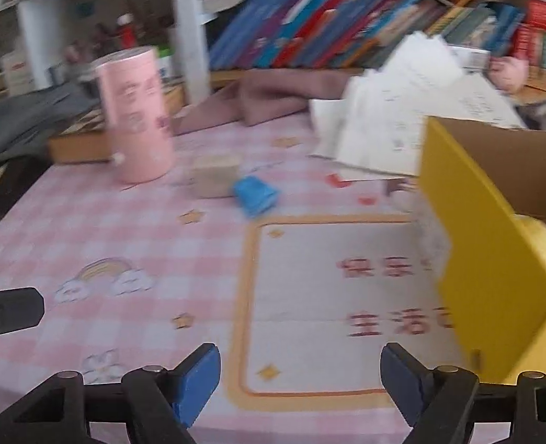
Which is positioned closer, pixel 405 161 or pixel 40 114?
pixel 405 161

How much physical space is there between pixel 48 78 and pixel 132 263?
722mm

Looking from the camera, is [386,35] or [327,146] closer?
[327,146]

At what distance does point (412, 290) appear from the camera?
314 mm

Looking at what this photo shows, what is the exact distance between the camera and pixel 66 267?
0.363m

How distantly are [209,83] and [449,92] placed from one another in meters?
0.443

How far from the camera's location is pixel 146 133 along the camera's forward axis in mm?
454

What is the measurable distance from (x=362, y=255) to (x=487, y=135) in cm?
16.8

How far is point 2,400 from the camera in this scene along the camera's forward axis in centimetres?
24.2

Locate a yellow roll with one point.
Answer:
[542,244]

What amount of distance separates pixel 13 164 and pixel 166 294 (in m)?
0.439

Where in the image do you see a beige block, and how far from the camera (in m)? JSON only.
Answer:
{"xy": [212, 175], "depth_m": 0.428}

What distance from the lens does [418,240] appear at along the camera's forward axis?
0.365m

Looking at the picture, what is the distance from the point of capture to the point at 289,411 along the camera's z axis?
0.234 meters

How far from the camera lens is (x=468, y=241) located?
0.825 ft

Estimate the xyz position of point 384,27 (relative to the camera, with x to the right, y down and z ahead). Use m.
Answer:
(0.210, -0.384, 0.677)

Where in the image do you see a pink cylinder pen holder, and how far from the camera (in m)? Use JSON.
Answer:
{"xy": [137, 115], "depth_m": 0.436}

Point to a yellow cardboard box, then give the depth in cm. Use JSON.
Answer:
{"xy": [520, 285], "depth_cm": 18.4}

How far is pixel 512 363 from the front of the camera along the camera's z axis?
18.7 cm

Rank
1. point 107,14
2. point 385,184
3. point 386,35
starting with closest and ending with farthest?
point 385,184, point 386,35, point 107,14

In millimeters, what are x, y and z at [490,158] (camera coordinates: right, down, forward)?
(209, -66, 335)
